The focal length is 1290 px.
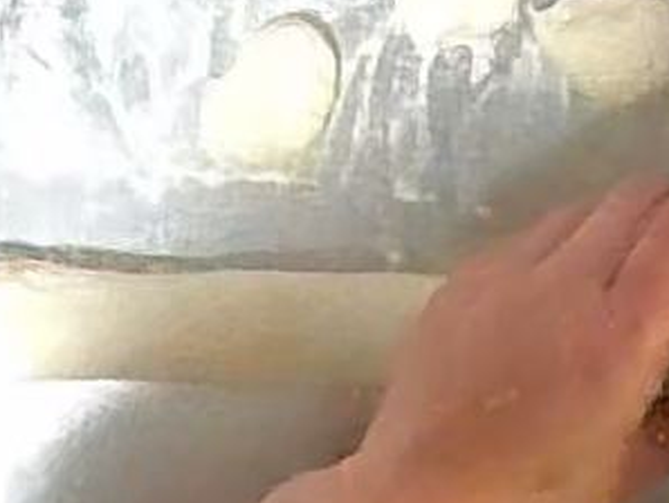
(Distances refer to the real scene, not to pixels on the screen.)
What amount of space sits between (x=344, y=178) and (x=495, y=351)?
0.443 ft

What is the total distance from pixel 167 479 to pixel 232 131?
0.12 m

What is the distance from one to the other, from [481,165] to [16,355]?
0.17 meters

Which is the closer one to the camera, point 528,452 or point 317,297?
point 528,452

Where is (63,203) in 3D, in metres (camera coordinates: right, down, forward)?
(-0.098, -0.018, 0.467)

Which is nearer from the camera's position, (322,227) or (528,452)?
(528,452)

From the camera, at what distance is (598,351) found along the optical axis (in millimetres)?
326

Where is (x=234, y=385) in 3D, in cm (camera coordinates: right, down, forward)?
(-3.4, 4.5, 43.7)

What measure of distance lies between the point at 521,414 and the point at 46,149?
0.713 ft

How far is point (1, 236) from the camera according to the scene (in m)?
0.47

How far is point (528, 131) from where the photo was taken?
0.45 meters

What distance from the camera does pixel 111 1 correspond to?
0.46 m

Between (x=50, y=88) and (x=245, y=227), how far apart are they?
0.288ft

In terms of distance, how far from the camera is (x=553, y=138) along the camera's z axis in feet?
1.48

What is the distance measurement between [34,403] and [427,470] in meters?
0.17

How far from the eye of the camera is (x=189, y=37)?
460 millimetres

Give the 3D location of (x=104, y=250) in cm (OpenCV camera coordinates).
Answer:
(-8.3, 0.0, 46.5)

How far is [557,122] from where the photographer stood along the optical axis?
45.1 cm

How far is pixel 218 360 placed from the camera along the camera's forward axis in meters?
0.44

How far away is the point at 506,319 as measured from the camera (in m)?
0.34

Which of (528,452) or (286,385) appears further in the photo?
(286,385)
